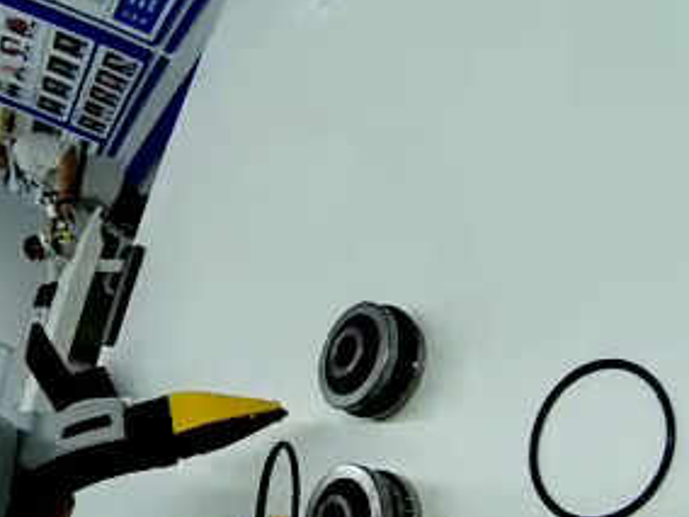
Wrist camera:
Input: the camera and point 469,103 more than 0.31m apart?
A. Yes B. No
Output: B. No
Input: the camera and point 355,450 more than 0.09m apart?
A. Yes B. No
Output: A. Yes
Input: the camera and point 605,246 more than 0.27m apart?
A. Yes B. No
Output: B. No
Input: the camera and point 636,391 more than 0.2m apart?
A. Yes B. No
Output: B. No
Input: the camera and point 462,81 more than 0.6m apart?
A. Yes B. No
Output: B. No
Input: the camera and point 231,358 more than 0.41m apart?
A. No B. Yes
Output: A. No
